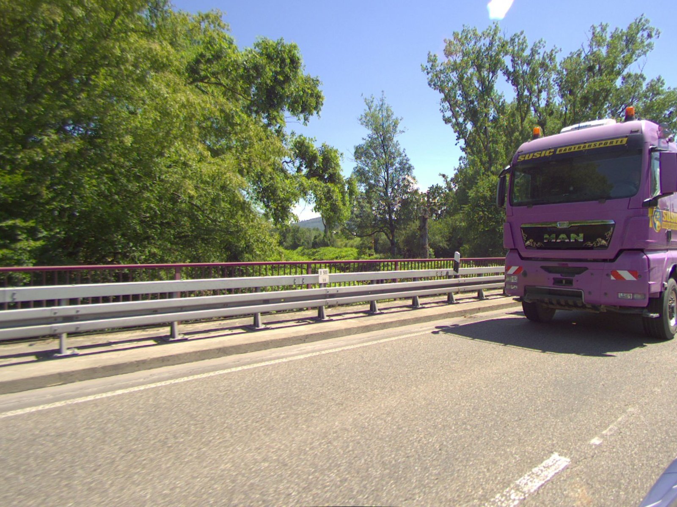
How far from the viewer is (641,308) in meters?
6.55

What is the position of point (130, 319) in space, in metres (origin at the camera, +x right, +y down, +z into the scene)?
(-2.68, 0.82, 5.54)

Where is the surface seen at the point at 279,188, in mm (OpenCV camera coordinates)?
(-1975, -2101, 14125)

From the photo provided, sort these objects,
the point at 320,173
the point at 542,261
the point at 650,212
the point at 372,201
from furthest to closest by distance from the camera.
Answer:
the point at 372,201 → the point at 320,173 → the point at 542,261 → the point at 650,212

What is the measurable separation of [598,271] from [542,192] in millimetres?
2549

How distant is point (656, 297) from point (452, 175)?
182 feet

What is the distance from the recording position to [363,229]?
66.4 metres

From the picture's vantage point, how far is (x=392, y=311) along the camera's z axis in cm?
868

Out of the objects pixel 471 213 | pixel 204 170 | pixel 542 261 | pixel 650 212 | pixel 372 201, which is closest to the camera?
pixel 650 212

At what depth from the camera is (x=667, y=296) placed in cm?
675

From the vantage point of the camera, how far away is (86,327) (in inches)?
206

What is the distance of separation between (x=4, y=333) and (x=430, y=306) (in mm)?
7354

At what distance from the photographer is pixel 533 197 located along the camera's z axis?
8.31m

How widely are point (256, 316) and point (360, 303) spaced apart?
2673 millimetres

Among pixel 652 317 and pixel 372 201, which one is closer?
pixel 652 317

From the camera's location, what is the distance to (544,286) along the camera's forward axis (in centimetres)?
752

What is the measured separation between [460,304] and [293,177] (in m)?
8.20

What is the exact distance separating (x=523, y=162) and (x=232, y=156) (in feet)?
28.4

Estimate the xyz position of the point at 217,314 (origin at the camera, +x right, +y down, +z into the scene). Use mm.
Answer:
(-1771, 869, 6228)

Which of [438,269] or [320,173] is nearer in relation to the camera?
[438,269]

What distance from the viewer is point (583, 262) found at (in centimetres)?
697

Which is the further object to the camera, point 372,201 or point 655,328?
point 372,201

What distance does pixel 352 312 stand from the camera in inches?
329
